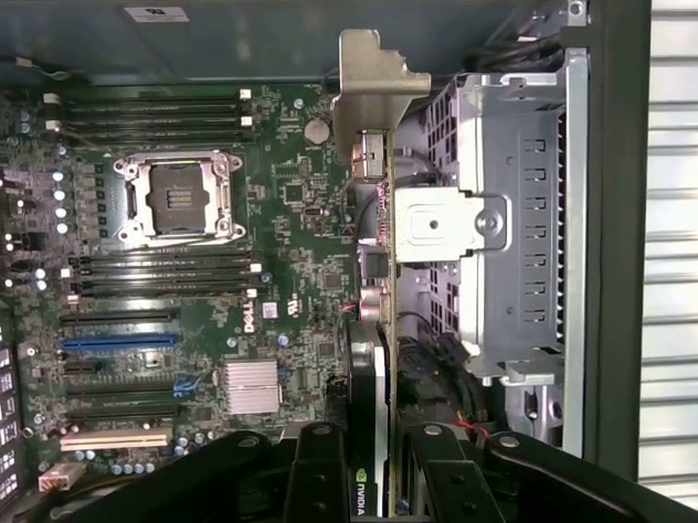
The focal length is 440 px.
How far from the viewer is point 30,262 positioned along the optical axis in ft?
1.150

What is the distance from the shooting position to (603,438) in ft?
0.751

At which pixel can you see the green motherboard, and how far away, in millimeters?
[296, 217], 361 millimeters

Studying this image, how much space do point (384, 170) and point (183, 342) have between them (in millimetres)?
289

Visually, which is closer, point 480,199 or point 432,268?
point 480,199

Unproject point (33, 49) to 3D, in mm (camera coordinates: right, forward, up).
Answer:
(-202, 278, 136)

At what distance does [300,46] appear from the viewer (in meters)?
0.281

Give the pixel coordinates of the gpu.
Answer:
(374,274)

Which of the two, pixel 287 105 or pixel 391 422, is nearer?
pixel 391 422

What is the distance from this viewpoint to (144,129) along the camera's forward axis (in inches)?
13.68

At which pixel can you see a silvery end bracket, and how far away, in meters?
[378, 74], 0.117 meters

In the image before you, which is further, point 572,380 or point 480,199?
point 480,199

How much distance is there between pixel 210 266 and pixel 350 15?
0.216 m

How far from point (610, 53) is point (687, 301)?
0.310 meters

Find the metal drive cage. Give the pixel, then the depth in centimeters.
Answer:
(505, 217), 28.7 centimeters

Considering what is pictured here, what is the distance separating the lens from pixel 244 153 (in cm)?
35.5

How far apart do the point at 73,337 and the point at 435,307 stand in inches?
11.90

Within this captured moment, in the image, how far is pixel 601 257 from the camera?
223mm

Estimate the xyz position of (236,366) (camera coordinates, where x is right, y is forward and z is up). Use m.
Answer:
(-0.093, 0.360, -0.088)

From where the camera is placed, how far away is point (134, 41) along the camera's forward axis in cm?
27.1

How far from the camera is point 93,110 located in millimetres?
344
